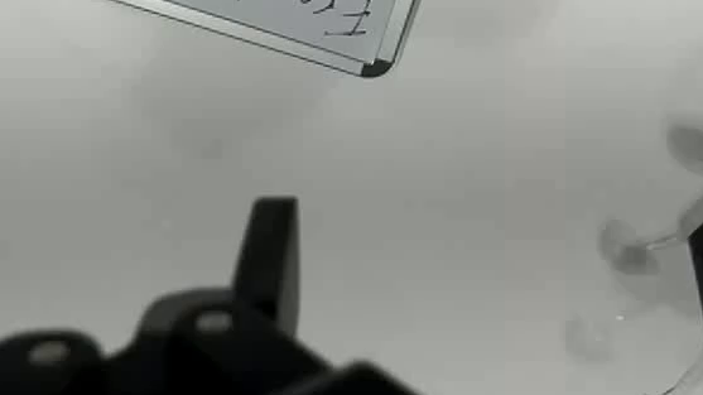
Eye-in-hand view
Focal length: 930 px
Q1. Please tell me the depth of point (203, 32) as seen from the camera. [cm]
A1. Seen from the camera, point (203, 32) lies at a depth of 66.7 cm.

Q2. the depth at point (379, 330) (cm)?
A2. Measured from the camera, point (379, 330) is 82.1 cm away.

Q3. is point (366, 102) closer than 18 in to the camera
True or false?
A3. False.

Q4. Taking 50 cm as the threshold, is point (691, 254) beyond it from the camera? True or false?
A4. True.

